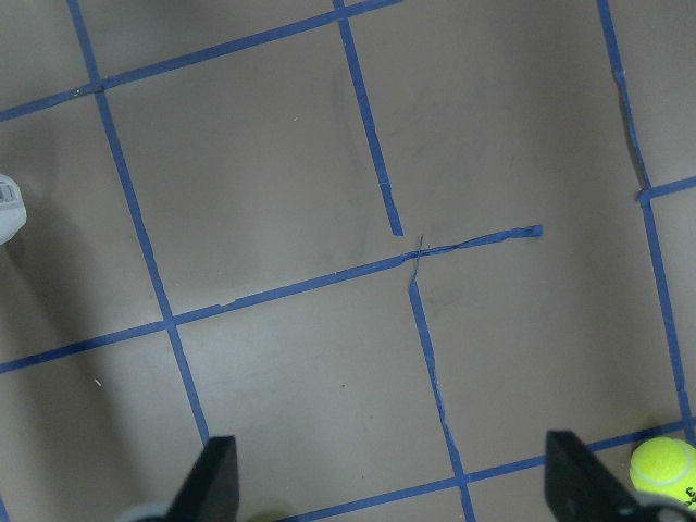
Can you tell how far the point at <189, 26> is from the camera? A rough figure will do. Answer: Around 47 centimetres
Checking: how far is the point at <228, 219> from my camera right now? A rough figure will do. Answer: Around 49 centimetres
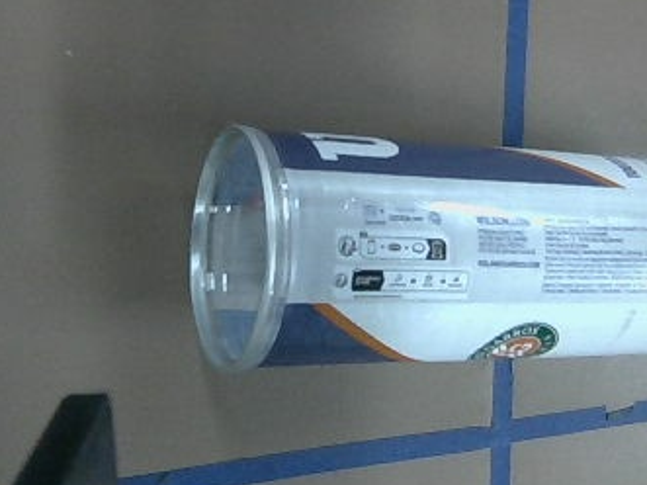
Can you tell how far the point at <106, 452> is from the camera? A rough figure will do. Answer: Around 14 centimetres
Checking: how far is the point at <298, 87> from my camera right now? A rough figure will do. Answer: Around 33 centimetres
